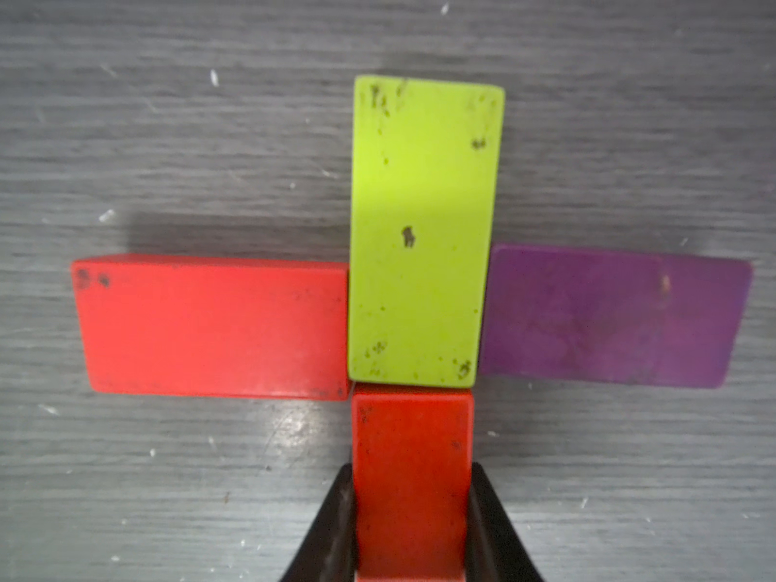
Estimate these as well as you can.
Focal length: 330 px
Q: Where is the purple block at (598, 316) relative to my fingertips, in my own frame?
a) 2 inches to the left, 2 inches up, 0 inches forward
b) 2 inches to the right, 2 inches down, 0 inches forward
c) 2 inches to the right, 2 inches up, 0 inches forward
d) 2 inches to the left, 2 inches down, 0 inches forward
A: c
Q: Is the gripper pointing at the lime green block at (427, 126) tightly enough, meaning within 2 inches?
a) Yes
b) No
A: b
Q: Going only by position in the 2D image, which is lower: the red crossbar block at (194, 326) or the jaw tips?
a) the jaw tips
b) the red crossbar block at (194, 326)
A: a
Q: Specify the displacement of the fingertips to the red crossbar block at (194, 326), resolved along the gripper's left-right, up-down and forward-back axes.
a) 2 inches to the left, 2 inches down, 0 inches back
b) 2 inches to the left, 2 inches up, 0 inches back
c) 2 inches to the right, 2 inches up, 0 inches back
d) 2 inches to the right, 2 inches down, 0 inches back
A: b
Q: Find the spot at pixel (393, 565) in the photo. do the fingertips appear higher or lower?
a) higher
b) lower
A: a
